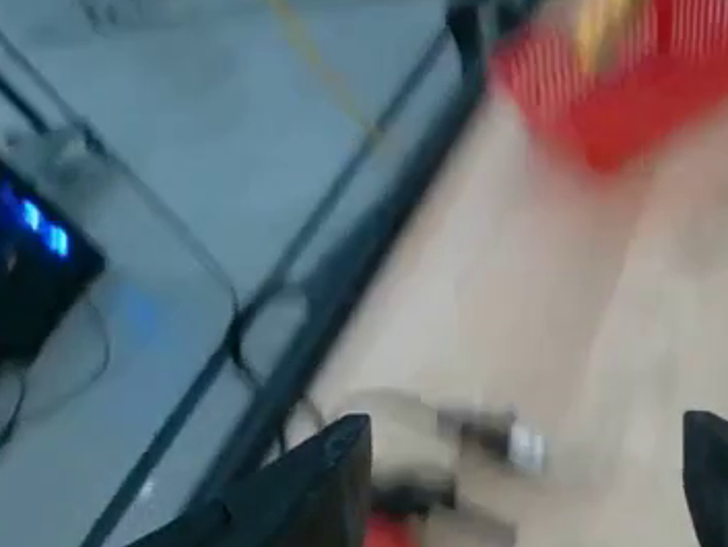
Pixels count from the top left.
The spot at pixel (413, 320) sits 16 in from the camera.
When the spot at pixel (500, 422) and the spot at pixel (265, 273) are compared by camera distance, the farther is the spot at pixel (265, 273).
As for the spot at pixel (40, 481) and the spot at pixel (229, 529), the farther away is the spot at pixel (40, 481).
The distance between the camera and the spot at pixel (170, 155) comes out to 113 in.
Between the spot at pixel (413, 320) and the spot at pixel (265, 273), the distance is 66 in.
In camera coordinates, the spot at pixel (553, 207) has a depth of 17 in.
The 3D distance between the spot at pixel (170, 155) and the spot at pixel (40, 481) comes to 57 in.
